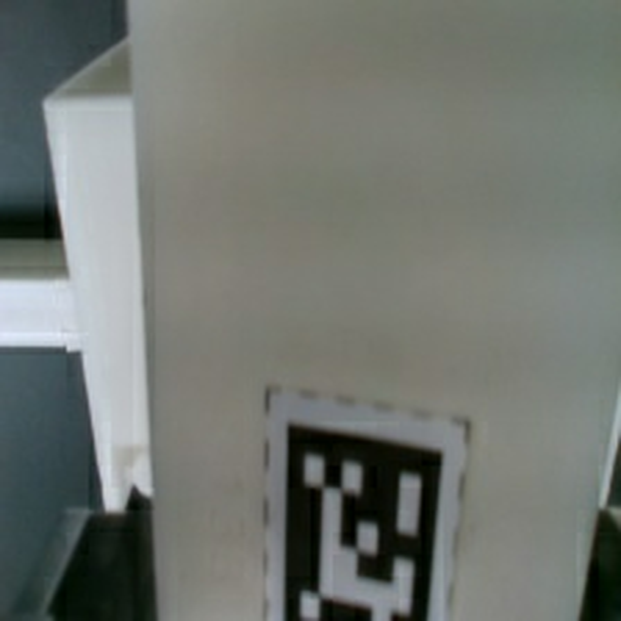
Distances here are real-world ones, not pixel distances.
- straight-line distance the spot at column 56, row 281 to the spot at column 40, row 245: 0.030 m
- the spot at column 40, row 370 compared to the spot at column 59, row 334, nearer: the spot at column 59, row 334
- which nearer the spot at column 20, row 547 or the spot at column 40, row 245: the spot at column 40, row 245
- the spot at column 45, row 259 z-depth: 0.221 m
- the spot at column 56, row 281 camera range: 0.210 m
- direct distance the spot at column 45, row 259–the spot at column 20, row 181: 0.028 m
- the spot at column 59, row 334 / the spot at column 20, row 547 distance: 0.125 m
